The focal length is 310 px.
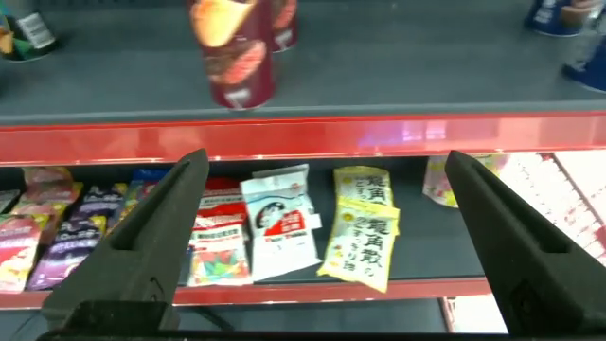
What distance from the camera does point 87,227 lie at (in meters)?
0.702

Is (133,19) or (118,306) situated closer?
(118,306)

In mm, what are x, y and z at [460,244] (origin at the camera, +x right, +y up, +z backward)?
(337, -156, -675)

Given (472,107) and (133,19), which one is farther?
(133,19)

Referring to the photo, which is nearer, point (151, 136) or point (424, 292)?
point (151, 136)

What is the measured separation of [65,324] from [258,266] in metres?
0.593

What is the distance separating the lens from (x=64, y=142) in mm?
300

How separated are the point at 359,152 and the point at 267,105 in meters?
0.100

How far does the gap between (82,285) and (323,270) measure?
0.582 metres

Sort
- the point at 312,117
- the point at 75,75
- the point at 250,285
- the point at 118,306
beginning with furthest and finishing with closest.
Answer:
the point at 250,285, the point at 75,75, the point at 312,117, the point at 118,306

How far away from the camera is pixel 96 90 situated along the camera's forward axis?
1.115 feet

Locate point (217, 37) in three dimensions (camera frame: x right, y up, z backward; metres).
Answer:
(-0.068, 0.106, -0.247)

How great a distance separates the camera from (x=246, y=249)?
2.148 feet

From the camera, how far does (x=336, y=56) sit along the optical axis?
1.237 ft

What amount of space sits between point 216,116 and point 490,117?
0.260m

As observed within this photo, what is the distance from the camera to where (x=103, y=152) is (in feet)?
1.000

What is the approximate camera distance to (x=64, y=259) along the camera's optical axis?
2.145 feet

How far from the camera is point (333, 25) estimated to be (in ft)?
1.445

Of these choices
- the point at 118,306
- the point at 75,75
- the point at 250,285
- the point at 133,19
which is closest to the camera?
the point at 118,306

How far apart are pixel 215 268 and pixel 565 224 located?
25.17 inches

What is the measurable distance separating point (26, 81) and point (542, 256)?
48.6 centimetres

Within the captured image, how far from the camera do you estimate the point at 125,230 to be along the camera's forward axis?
0.265ft

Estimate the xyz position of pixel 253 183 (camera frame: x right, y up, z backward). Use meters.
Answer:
(-0.112, -0.026, -0.702)
